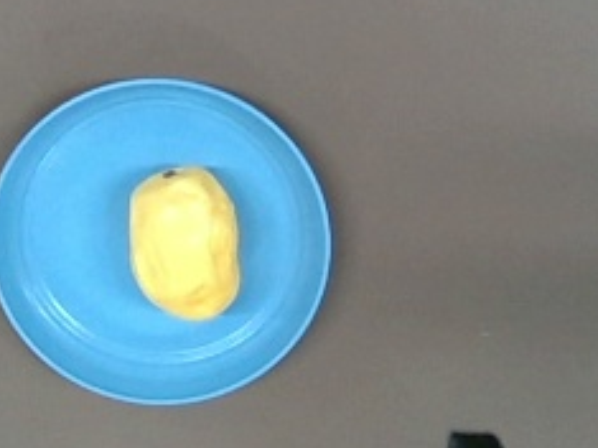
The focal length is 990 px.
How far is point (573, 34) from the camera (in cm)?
56.5
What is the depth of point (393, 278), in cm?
59.6
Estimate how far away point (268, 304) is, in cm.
58.8
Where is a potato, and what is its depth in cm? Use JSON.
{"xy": [181, 243], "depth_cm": 54.3}
